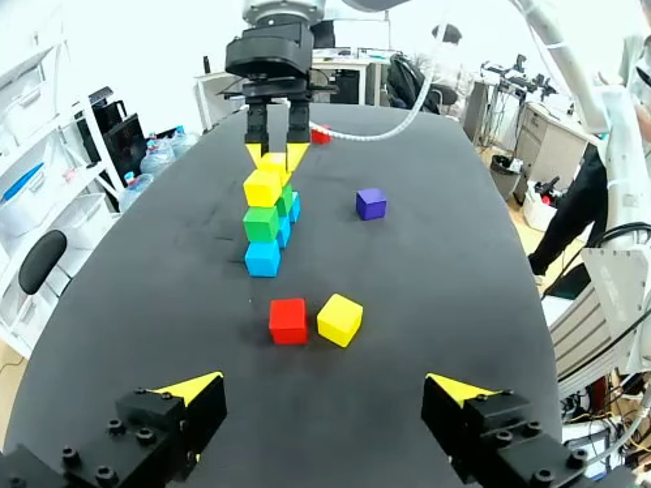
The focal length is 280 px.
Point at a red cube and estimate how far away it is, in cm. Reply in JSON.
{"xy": [288, 322], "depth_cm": 23.6}
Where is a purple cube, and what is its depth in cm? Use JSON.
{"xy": [369, 198], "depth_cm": 34.4}
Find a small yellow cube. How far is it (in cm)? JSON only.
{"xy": [274, 161], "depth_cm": 29.4}
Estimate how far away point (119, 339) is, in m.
0.254
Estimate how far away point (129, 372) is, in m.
0.230
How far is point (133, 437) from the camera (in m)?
0.052
